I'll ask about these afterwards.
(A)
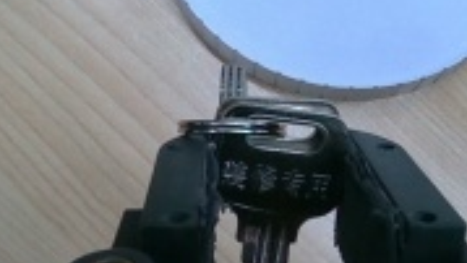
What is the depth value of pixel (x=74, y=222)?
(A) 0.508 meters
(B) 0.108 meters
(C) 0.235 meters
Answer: (C)
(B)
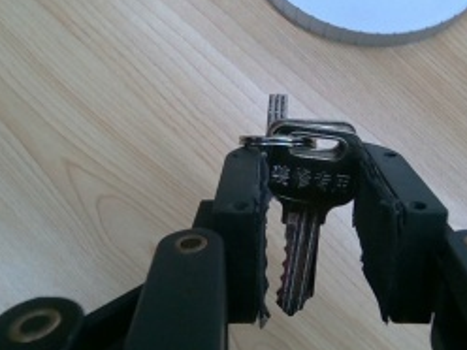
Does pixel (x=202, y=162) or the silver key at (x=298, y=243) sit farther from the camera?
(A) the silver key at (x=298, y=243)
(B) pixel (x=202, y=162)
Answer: (B)
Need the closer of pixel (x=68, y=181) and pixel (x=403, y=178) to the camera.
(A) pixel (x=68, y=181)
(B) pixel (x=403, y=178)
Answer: (B)
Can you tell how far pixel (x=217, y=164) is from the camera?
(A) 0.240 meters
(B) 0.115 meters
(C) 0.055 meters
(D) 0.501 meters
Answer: (A)
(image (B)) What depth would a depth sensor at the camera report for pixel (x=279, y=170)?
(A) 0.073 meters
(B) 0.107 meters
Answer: (B)
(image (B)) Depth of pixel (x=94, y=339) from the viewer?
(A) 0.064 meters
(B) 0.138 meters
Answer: (A)
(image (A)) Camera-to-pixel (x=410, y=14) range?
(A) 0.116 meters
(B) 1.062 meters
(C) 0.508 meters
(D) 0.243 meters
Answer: (D)
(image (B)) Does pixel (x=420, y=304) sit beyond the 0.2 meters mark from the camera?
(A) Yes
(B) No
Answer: (B)
